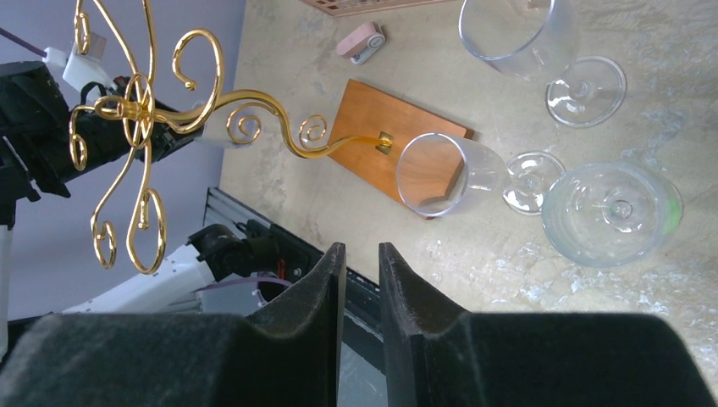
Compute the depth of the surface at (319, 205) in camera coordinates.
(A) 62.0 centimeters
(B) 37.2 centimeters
A
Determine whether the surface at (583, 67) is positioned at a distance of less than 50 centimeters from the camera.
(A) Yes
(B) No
A
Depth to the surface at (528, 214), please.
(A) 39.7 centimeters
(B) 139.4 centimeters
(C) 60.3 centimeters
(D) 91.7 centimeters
A
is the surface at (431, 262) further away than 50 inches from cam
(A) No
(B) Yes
A
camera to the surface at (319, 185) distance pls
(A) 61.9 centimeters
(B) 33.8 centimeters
A
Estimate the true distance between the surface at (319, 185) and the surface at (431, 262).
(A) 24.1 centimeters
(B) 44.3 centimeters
A
